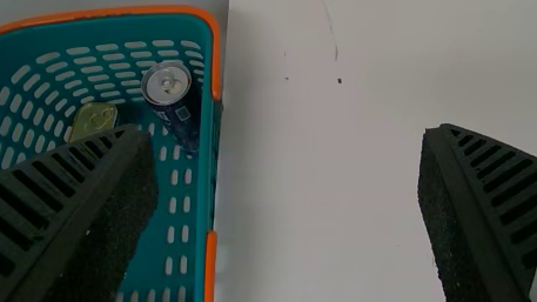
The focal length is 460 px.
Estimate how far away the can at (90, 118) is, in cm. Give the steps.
True size ≈ 5.8 cm
Opposite edges: (73, 124), (116, 110)
Size in the image = √((116 − 73)² + (124 − 110)²) = 45 px
Distance = focal length × true size / size in the image = 460 × 5.8 / 45 = 59.3 cm
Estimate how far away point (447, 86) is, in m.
0.495
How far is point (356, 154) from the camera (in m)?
0.464
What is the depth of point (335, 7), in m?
0.547
